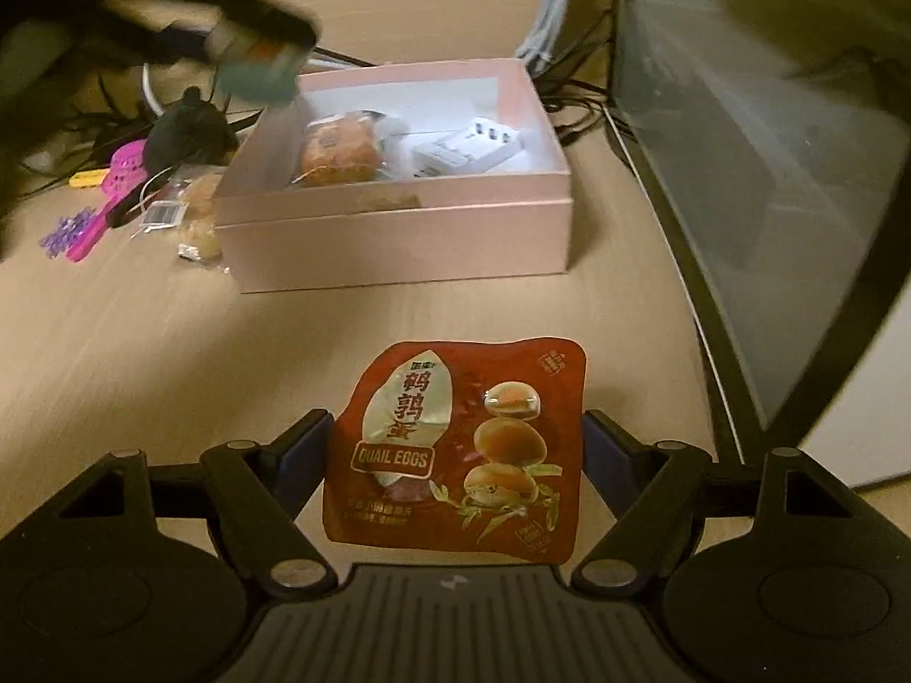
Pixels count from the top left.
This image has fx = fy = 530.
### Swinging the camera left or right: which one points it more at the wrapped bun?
left

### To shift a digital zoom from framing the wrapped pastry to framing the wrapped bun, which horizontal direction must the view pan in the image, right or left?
left

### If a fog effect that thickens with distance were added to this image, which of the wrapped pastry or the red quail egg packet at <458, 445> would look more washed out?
the wrapped pastry

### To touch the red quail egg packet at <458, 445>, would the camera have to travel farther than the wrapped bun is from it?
no

